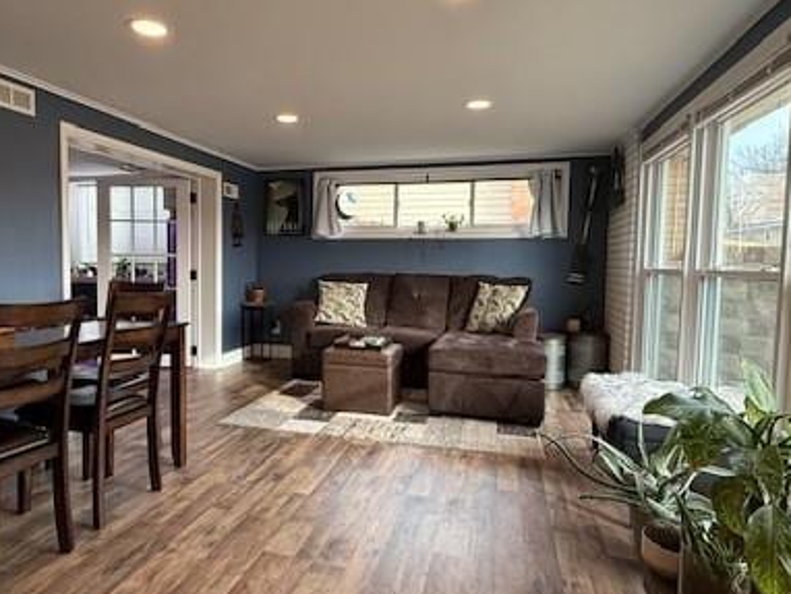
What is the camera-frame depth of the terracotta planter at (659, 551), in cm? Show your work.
Edge pixels: (659, 523), (659, 576)
True size parallel to the image plane ≈ 17.9 cm
Size in the image = 576 - 523 = 53 px
Focal length ≈ 530 px
Depth = focal length · true size / size in the image = 530 · 17.9 / 53 = 179.0 cm
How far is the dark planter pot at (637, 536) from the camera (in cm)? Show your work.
Edge pixels: (636, 507), (637, 558)
True size parallel to the image plane ≈ 19.9 cm
Size in the image = √((637 - 636)² + (558 - 507)²) = 51 px
Depth = focal length · true size / size in the image = 530 · 19.9 / 51 = 206.8 cm
